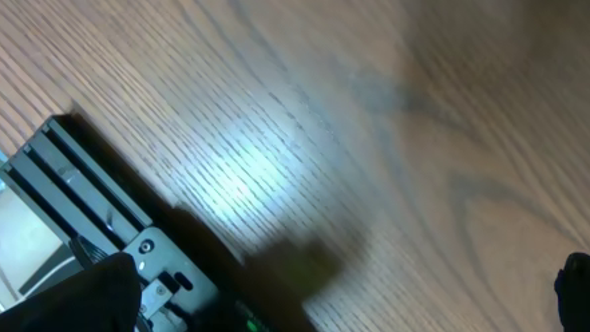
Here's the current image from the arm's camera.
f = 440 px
- How far does the hand have to reach forward to get level with the black rail at column 115, row 234?
- The approach-axis offset between the TCP and the black rail at column 115, row 234 is 17.3 centimetres.
- Is the black rail at column 115, row 234 on the gripper's right or left side?
- To reach the black rail at column 115, row 234, the hand has to go left.
